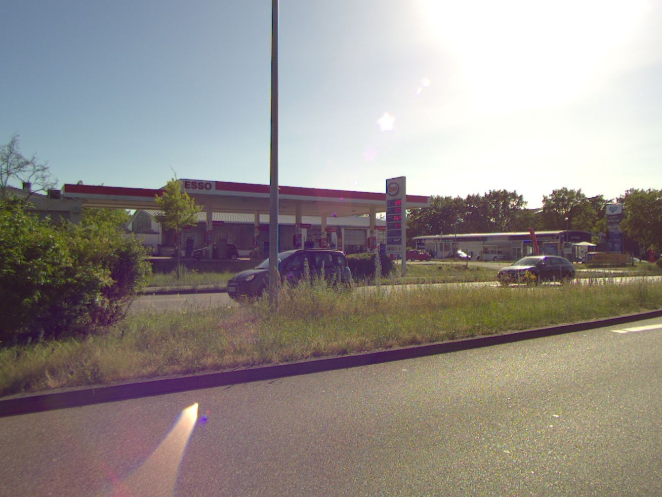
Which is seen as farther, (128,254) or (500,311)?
(500,311)

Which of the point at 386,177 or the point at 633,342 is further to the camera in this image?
the point at 386,177

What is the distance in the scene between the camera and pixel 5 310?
549 centimetres

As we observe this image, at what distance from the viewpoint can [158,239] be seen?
183 ft

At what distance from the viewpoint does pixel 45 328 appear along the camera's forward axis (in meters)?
6.62

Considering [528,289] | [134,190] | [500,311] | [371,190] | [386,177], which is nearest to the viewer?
[500,311]

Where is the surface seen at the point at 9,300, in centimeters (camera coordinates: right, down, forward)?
(-363, 57, 548)

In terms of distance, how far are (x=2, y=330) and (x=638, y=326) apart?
10256mm

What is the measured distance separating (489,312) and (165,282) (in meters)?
15.9

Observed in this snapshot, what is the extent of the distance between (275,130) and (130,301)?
3749mm

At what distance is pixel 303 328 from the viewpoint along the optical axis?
675 cm

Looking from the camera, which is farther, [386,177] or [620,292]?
[386,177]

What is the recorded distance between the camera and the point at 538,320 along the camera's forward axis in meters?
8.93

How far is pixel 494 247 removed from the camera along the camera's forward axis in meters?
72.0

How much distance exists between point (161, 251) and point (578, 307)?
49084 mm

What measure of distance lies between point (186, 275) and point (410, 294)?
16674 mm

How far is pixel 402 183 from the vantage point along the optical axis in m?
33.5

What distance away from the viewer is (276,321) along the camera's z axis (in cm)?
768

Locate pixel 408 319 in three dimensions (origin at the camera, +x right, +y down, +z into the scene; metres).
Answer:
(1.18, 1.05, 7.75)

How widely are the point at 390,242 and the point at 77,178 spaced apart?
2767cm

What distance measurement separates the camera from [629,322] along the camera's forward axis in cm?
962

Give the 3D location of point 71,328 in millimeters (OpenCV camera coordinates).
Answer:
(-3364, 992, 6316)

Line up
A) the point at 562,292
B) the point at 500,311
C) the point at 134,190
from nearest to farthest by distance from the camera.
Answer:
1. the point at 500,311
2. the point at 562,292
3. the point at 134,190
